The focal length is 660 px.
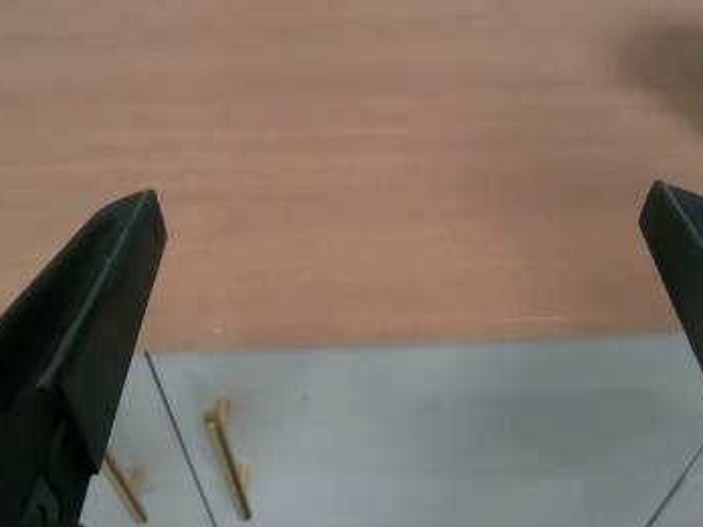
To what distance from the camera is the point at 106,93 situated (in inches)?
21.56

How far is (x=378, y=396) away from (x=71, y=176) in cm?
26.7

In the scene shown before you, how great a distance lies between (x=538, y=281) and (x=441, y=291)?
0.060m

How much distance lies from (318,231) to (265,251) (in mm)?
37

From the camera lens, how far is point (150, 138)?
502 millimetres

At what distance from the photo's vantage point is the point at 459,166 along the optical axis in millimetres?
471

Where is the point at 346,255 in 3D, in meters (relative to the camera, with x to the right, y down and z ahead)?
(-0.003, -0.006, 0.410)

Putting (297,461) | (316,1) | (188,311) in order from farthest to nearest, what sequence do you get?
(316,1)
(297,461)
(188,311)

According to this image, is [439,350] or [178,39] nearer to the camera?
[439,350]

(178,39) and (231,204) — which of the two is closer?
(231,204)

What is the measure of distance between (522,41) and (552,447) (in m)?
0.365

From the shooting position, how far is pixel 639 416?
18.63 inches

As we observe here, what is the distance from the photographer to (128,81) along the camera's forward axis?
56.0 cm

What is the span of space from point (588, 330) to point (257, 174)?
245 mm

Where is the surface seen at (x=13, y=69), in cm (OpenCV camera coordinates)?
(-30.2, -17.4, 58.0)

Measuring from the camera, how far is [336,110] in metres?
0.527

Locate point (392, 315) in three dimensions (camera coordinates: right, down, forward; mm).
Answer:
(24, 29, 376)

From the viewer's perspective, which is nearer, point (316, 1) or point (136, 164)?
point (136, 164)

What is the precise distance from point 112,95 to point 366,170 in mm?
236

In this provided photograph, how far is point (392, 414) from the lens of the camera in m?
0.450

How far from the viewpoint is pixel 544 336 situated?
37.7cm

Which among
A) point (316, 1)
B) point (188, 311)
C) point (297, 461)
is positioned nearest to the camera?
point (188, 311)

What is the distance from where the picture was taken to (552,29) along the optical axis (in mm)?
628
